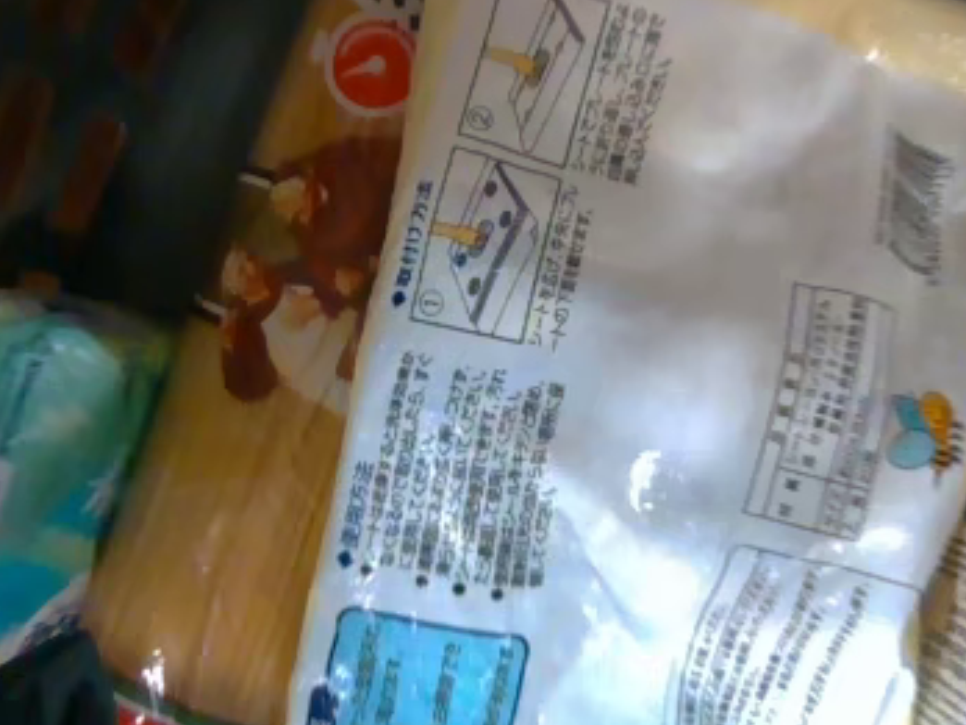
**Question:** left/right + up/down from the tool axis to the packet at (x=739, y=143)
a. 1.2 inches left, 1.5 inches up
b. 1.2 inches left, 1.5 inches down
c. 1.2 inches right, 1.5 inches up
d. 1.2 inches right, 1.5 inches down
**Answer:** c

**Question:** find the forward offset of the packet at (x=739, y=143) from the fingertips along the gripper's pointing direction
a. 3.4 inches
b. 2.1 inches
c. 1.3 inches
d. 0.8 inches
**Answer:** a

